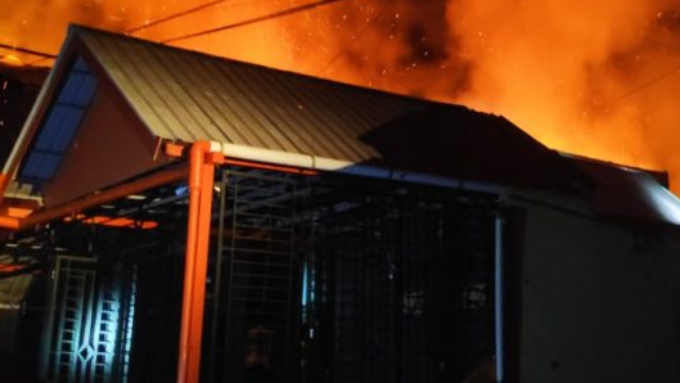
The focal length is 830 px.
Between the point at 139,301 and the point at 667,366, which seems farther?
the point at 139,301

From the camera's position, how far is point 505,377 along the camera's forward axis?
7.42 m

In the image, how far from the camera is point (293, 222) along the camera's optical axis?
7.04 m

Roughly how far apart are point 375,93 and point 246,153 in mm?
3336

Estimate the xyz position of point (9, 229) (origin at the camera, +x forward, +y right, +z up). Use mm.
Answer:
(10290, -3932, -434)

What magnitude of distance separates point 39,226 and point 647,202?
766 centimetres

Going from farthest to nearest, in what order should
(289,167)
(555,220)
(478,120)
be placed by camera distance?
(478,120)
(555,220)
(289,167)

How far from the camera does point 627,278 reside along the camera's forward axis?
335 inches

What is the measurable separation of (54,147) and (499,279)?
213 inches

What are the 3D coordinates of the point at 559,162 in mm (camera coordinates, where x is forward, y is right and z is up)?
(8905, 2409, 315)

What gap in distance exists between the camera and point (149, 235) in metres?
10.7

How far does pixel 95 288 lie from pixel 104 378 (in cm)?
112

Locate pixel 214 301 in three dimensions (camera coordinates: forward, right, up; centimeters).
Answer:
(639, -94, -82)

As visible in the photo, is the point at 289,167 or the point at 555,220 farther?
the point at 555,220

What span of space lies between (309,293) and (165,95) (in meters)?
2.61

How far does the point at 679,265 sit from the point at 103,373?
23.2 ft

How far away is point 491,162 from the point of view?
811 centimetres

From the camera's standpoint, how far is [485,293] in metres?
8.07

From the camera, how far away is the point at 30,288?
13.5 m

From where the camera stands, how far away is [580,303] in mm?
8099

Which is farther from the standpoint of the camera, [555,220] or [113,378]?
[113,378]

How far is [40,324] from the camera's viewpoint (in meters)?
12.9

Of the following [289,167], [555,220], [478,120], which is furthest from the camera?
[478,120]
